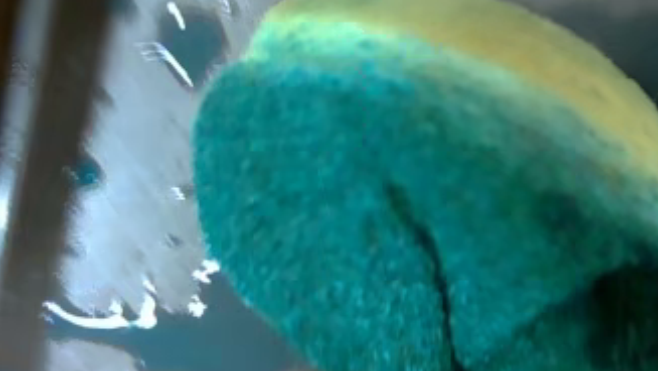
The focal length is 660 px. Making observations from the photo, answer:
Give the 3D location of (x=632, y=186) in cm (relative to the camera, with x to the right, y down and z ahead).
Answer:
(3.2, 0.0, 6.6)

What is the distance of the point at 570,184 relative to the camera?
6.6 centimetres

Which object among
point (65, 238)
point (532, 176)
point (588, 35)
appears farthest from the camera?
point (65, 238)

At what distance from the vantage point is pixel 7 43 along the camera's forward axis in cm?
16.9

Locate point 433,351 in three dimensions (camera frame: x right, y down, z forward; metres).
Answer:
(0.012, 0.018, 0.074)

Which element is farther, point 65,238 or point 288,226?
point 65,238

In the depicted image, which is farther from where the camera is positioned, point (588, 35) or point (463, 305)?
point (588, 35)

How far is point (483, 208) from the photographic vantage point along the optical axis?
6.9cm

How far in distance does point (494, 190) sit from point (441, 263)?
1.0 cm

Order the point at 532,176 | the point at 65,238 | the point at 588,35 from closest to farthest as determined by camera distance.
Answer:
the point at 532,176 < the point at 588,35 < the point at 65,238

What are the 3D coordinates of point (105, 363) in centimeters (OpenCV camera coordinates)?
(-6.3, 5.1, 20.9)

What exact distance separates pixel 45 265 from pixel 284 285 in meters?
0.136

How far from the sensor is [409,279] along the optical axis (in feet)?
0.241

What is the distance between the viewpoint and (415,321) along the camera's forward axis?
74 mm

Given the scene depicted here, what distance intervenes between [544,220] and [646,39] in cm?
11.1

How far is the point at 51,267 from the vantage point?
19.6 centimetres

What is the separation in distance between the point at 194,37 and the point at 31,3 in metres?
0.037

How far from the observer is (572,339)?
70 mm

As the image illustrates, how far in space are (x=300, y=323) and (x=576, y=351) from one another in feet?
0.105

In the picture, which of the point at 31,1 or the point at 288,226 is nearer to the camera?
the point at 288,226

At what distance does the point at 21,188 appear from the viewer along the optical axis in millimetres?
186

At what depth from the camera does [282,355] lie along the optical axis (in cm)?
20.4
